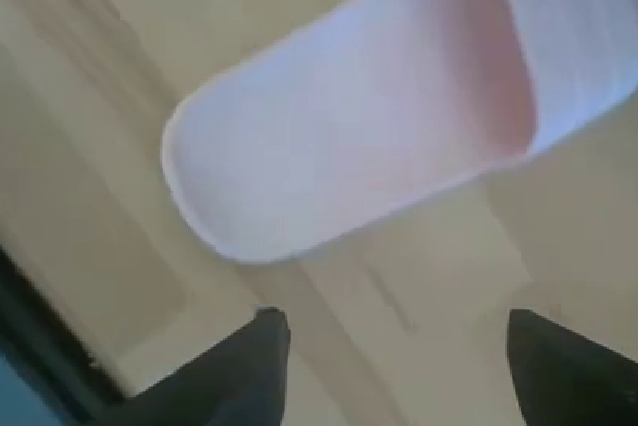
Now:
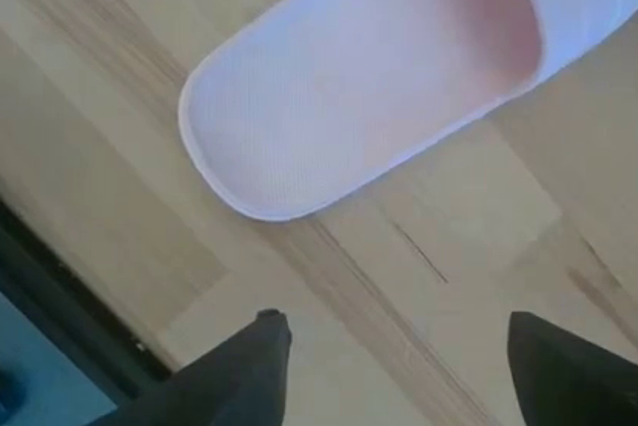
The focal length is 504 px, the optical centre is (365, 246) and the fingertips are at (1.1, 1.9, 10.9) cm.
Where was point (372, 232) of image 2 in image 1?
[345, 280]
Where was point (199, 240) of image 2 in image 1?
[169, 271]
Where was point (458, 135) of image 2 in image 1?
[441, 195]
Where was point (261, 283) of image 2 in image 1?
[228, 320]
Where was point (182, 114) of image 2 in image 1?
[166, 142]
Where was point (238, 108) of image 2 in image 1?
[225, 142]
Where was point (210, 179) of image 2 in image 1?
[186, 213]
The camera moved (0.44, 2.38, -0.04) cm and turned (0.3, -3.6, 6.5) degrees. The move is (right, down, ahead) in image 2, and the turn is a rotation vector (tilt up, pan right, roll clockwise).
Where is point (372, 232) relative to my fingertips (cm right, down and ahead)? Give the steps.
In image 1: (345, 280)
Lens distortion: small
With the camera's turn undone = (345, 280) rotated by (-0.3, 3.6, -6.5) degrees = (381, 283)
Parallax in y = 283 - 232 = 51 px
Pixels from centre = 283 - 246 = 37 px
Depth = (focal length · move down - pixels from centre · move ahead) / parallax = (504 · 2.38 - 37 · (-0.04)) / 51 = (1199.52 - (-1.48)) / 51 = 1201 / 51 = 23.5 cm
Right of the camera = (x - centre x) · depth / focal length = (372 - 365) · 23.5 / 504 = 0.3 cm
Down from the camera = (y - centre y) · depth / focal length = (232 - 246) · 23.5 / 504 = -0.7 cm
Offset = (right, down, depth) - fingertips = (0.3, -0.7, 23.5) - (1.1, 1.9, 10.9) = (-0.8, -2.6, 12.6) cm
If I closed now, would that point be between the fingertips? no
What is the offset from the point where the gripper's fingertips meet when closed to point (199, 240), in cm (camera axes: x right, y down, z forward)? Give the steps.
In image 1: (169, 271)
Lens distortion: small
With the camera's turn undone = (169, 271) rotated by (-0.3, 3.6, -6.5) degrees = (209, 293)
Parallax in y = 293 - 240 = 53 px
Pixels from centre = 293 - 246 = 47 px
Depth = (focal length · move down - pixels from centre · move ahead) / parallax = (504 · 2.38 - 47 · (-0.04)) / 53 = (1199.52 - (-1.88)) / 53 = 1201.4 / 53 = 22.7 cm
Right of the camera = (x - centre x) · depth / focal length = (199 - 365) · 22.7 / 504 = -7.5 cm
Down from the camera = (y - centre y) · depth / focal length = (240 - 246) · 22.7 / 504 = -0.3 cm
Offset = (right, down, depth) - fingertips = (-7.5, -0.3, 22.7) - (1.1, 1.9, 10.9) = (-8.6, -2.2, 11.8) cm
If I closed now, would that point be between the fingertips? no
